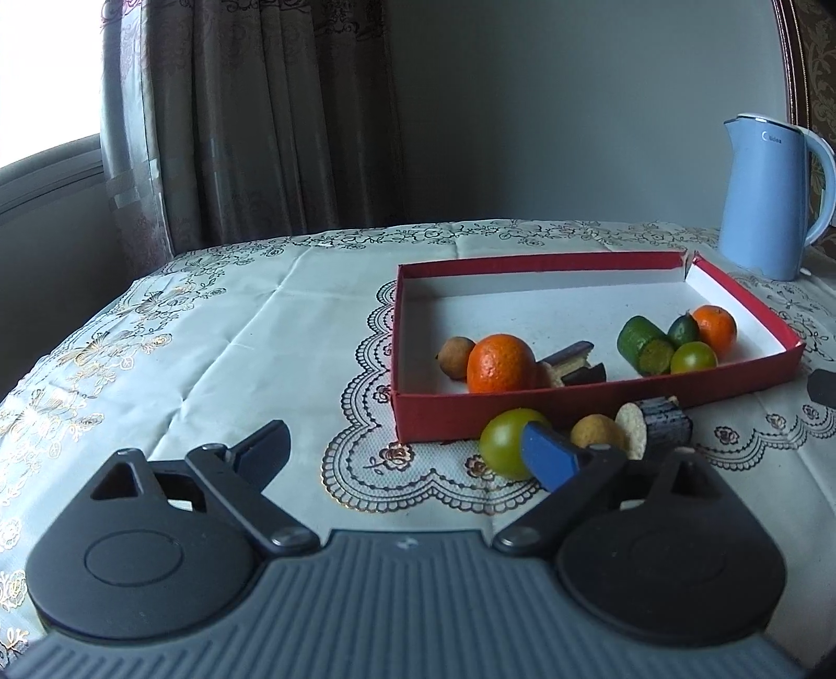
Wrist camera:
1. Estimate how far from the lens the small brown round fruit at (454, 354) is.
23.8 centimeters
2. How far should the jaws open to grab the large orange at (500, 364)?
3.6 centimeters
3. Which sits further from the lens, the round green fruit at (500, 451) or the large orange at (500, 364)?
the large orange
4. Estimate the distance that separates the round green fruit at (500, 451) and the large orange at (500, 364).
4.7 centimeters
